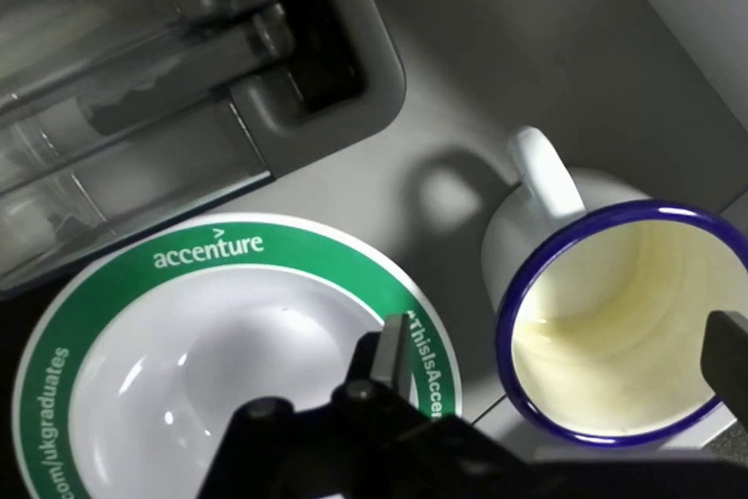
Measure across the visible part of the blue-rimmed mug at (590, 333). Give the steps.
Real size: about 8.6 cm
Edges: (545, 428), (655, 199)
Apparent size = sqrt((655 - 545)^2 + (428 - 199)^2) = 254 px
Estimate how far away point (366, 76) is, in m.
0.149
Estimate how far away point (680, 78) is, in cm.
22.7
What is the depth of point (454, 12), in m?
0.209
